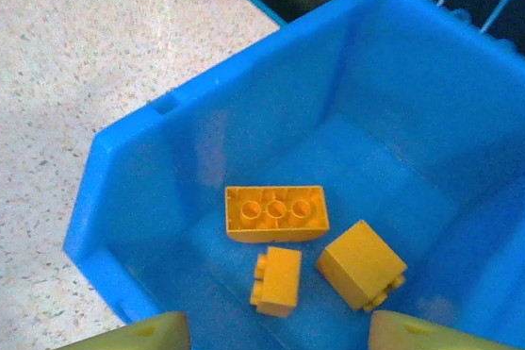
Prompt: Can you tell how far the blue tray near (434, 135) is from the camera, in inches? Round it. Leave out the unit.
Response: 10

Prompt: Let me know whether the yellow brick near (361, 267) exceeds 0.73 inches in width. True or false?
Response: True

